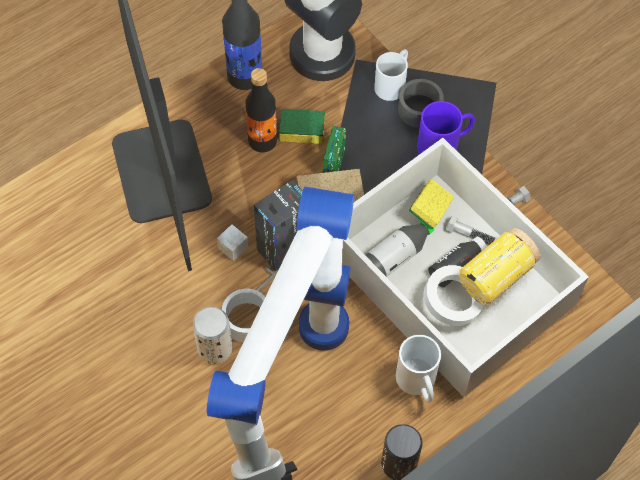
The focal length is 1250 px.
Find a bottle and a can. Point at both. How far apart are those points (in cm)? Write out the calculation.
Bottle: at (261, 114), depth ≈ 247.5 cm
Can: at (401, 451), depth ≈ 216.4 cm
Gap across the image ≈ 66.4 cm
Depth gap = 247.5 - 216.4 = 31.1 cm
Distance = √(gap across the image² + depth gap²) = √(66.4² + 31.1²) = 73.3 cm
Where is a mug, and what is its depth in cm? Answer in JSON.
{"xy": [442, 124], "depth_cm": 259.2}
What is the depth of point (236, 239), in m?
2.45
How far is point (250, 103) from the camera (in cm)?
246.7
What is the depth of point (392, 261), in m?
2.42
